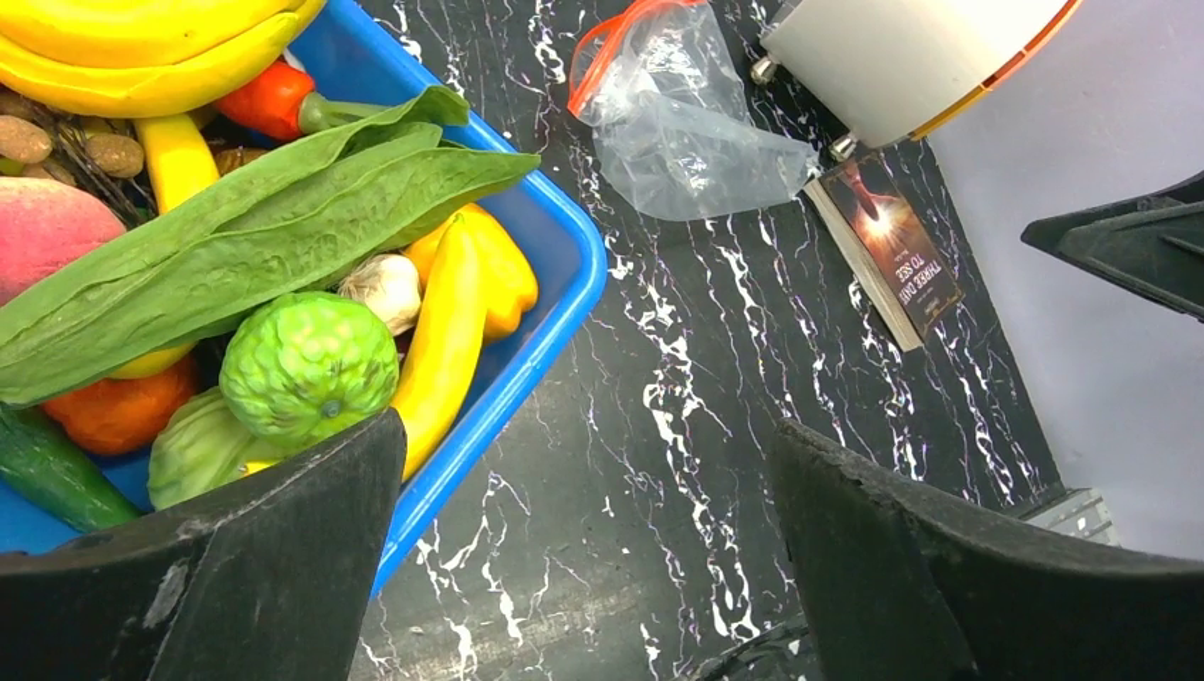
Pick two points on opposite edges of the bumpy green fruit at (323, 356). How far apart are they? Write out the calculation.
True span ≈ 7.1 cm
Opposite edges: (229, 404), (385, 326)
Span in pixels = √((385 − 229)² + (404 − 326)²) = 174 px
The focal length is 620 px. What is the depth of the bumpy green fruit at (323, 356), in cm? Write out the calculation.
Depth = focal length × true span ÷ span in pixels = 620 × 7.1 ÷ 174 = 25.3 cm
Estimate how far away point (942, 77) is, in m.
0.539
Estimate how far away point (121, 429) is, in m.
0.297
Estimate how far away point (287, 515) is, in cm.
9.2
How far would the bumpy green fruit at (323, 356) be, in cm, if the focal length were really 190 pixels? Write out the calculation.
Depth = focal length × true span ÷ span in pixels = 190 × 7.1 ÷ 174 = 7.8 cm
